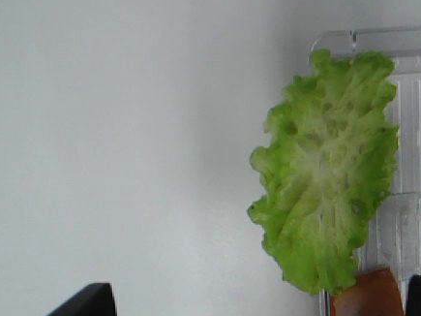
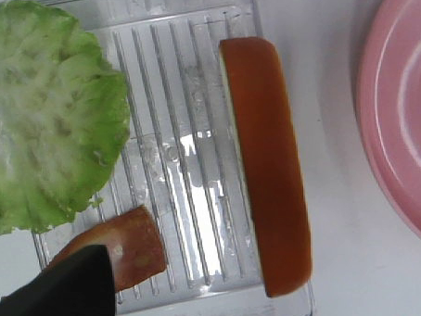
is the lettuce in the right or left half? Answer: left
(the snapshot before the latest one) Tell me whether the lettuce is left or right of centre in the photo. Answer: right
